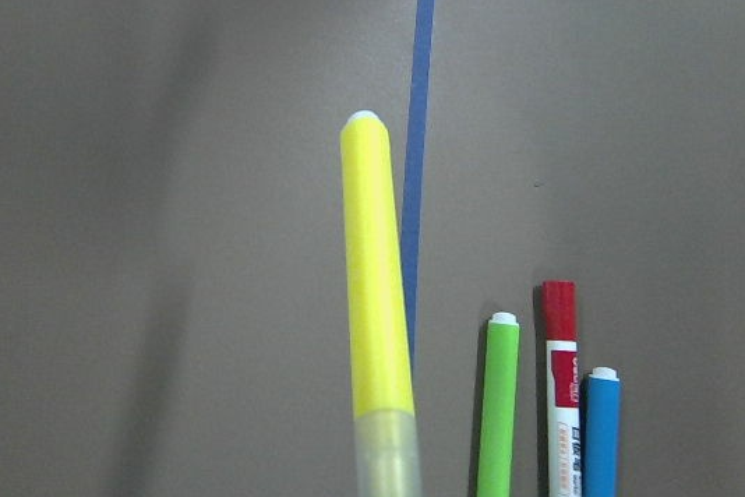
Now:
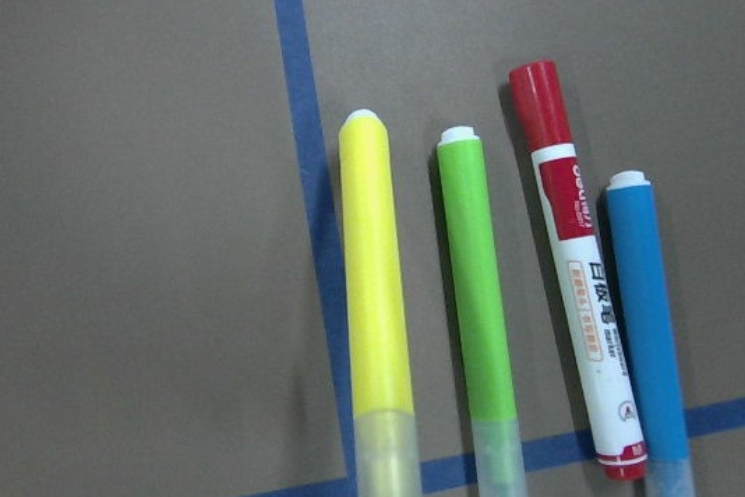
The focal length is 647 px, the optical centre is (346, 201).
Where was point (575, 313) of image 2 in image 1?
[556, 459]
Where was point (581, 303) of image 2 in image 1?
[561, 453]
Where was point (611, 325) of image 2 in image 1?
[578, 473]
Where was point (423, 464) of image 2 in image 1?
out of view
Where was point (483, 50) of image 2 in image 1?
[529, 261]
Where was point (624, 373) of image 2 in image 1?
out of view
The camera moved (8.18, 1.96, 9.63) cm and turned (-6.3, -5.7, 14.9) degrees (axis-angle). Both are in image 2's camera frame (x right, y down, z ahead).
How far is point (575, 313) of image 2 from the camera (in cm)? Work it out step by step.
Match in image 1: (556, 459)
Lens distortion: small
With the camera's turn undone = (556, 459) rotated by (6.3, 5.7, -14.9) degrees = (673, 319)
Disparity in x = 673 - 575 = 98 px
Pixels from centre = 673 - 346 = 327 px
Depth = (focal length * move right - pixels from centre * move ahead) / disparity = (647 * 8.18 - 327 * 9.63) / 98 = (5292.46 - 3149.01) / 98 = 2143.45 / 98 = 21.9 cm
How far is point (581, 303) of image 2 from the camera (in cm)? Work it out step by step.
Match in image 1: (561, 453)
Lens distortion: small
With the camera's turn undone = (561, 453) rotated by (6.3, 5.7, -14.9) degrees = (677, 312)
Disparity in x = 677 - 581 = 96 px
Pixels from centre = 677 - 346 = 331 px
Depth = (focal length * move right - pixels from centre * move ahead) / disparity = (647 * 8.18 - 331 * 9.63) / 96 = (5292.46 - 3187.53) / 96 = 2104.93 / 96 = 21.9 cm
